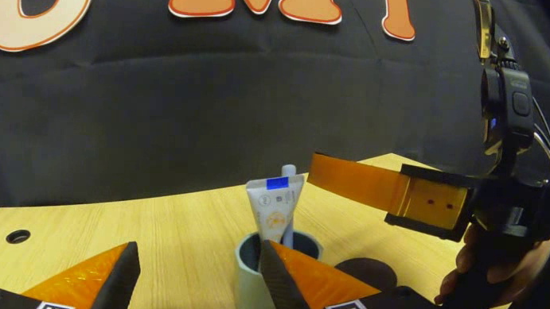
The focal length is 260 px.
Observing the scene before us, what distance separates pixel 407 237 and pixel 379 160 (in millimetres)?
396

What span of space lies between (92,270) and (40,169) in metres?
0.486

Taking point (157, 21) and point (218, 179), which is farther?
point (218, 179)

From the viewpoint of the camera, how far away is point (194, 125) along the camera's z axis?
477 millimetres

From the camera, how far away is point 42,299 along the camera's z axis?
0.174 ft

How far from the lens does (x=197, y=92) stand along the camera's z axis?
0.452 metres

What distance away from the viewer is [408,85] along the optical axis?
73.5 cm

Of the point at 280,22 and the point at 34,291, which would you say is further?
the point at 280,22

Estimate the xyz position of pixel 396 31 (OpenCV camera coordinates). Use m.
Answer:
(0.406, -0.402, 0.631)

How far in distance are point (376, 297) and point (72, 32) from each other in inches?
21.48

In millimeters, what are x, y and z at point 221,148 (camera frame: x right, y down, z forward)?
(-111, -13, 524)

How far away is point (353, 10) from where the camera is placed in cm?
53.4

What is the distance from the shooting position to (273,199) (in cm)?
21.4

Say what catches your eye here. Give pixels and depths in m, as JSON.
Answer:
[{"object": "dark coaster", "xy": [367, 270], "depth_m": 0.311}, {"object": "desktop", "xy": [169, 252], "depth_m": 0.338}, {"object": "toothpaste", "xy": [276, 210], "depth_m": 0.214}, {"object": "cup", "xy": [259, 288], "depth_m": 0.195}]

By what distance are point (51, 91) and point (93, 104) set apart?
95 millimetres

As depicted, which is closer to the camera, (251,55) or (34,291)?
(34,291)

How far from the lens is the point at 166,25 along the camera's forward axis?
0.372m

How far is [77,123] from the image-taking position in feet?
1.218
